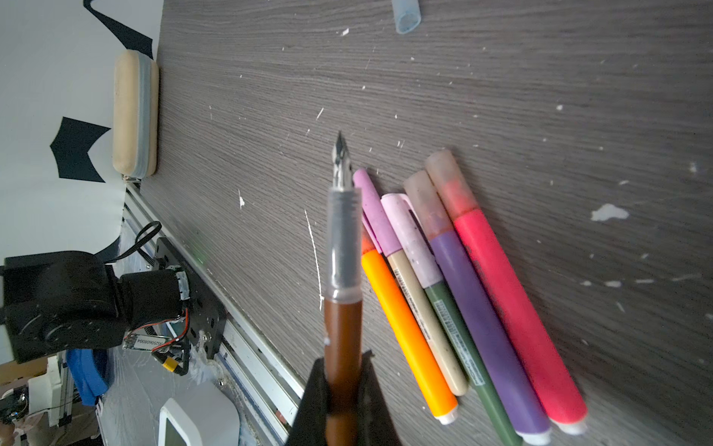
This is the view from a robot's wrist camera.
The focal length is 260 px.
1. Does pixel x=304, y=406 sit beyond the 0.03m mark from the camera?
Yep
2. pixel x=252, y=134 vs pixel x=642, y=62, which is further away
pixel x=252, y=134
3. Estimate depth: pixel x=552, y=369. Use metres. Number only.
0.116
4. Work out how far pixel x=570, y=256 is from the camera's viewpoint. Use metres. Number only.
0.123
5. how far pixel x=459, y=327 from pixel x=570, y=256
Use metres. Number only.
0.060
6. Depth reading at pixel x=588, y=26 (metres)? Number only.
0.121
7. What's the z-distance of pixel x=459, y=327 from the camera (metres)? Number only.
0.138
